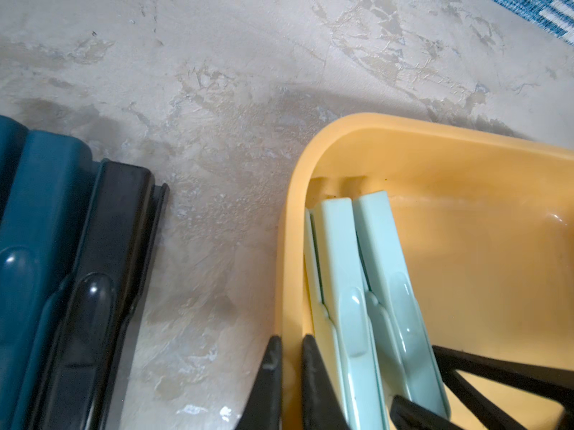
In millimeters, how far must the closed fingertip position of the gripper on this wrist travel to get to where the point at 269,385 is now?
28

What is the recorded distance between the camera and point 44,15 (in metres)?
0.151

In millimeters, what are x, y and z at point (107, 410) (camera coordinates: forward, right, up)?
(105, -75, -76)

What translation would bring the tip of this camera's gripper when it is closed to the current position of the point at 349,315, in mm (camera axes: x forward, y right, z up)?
(38, 31, -4)

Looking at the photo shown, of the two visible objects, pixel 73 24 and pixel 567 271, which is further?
pixel 567 271

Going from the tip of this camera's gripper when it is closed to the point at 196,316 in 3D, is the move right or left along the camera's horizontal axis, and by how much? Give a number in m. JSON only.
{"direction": "left", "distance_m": 0.057}

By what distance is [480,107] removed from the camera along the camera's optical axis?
9.66 inches

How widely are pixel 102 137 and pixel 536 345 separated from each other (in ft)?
1.169

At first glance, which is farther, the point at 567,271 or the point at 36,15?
the point at 567,271

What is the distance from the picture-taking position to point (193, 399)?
13.7cm

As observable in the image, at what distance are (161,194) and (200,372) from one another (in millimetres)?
97

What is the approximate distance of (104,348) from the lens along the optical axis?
0.105 metres

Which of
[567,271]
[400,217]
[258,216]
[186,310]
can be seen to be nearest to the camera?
[186,310]

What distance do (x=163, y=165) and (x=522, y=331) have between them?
1.000ft

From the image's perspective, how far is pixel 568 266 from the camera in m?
0.216

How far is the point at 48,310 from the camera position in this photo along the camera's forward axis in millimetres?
104

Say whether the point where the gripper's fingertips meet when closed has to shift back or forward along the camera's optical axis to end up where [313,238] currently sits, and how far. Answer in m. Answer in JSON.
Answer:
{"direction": "forward", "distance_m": 0.055}

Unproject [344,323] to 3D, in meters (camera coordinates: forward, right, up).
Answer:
(0.133, 0.032, -0.056)

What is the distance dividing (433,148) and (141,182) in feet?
0.541

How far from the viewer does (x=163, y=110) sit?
159 millimetres

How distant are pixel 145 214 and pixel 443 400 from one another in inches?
7.01

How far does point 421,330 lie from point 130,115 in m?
0.213

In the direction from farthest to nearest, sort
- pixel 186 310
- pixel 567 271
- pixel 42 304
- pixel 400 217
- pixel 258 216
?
1. pixel 567 271
2. pixel 400 217
3. pixel 258 216
4. pixel 186 310
5. pixel 42 304

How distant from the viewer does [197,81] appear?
0.169 metres

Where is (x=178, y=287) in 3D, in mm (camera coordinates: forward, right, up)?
(144, -63, -40)

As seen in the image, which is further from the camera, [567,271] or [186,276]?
[567,271]

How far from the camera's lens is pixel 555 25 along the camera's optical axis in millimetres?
321
